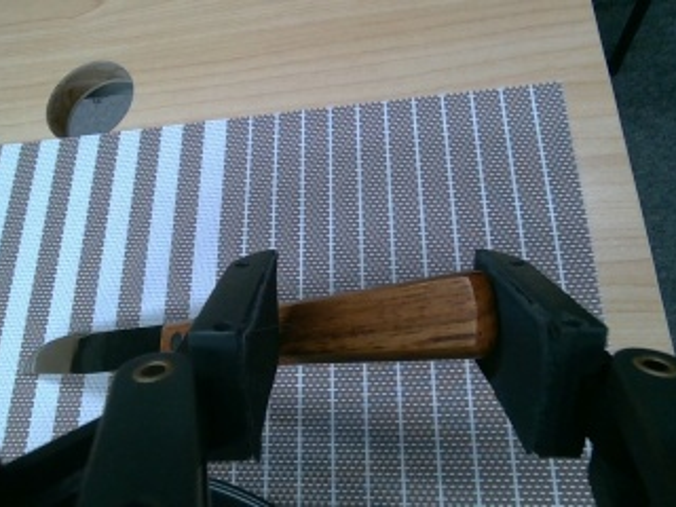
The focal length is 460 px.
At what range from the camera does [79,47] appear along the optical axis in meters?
0.251

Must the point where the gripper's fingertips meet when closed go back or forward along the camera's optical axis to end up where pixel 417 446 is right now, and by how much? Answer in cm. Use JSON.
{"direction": "forward", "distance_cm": 5.3}

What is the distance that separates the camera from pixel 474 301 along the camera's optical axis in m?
0.091

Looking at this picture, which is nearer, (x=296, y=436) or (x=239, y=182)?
(x=296, y=436)

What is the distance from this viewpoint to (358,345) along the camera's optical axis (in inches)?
3.79

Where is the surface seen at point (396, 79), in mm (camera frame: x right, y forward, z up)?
(27, 212, 81)

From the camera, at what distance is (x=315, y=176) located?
8.03 inches

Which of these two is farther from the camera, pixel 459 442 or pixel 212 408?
pixel 459 442

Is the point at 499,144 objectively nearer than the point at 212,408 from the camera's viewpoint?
No

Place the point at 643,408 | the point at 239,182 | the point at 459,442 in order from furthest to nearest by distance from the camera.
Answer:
the point at 239,182, the point at 459,442, the point at 643,408

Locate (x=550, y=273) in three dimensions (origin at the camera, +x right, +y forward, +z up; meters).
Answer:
(0.082, 0.177, -0.008)

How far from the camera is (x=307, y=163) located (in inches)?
8.13

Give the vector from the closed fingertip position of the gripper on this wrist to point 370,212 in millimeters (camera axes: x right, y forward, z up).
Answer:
(5, 83, 24)

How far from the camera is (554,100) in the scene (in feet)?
0.645

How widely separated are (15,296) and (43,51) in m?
0.141

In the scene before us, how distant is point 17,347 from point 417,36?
0.760 feet

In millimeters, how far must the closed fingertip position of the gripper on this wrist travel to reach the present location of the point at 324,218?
89

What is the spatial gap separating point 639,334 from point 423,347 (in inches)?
4.67

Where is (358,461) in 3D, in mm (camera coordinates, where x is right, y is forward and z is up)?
(7, 167, -76)

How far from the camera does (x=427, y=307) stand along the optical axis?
0.093m

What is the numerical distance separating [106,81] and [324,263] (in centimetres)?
16.8

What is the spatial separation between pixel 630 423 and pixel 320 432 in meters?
0.128

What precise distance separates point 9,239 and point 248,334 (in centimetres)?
20.7

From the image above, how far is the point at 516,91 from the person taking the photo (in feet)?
0.658

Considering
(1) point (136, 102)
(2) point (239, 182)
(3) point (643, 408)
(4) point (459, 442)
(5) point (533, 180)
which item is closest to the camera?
(3) point (643, 408)

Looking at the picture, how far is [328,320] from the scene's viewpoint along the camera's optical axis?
10.3cm

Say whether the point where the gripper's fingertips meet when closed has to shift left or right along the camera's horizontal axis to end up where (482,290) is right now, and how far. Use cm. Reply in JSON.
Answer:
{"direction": "right", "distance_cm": 2.0}
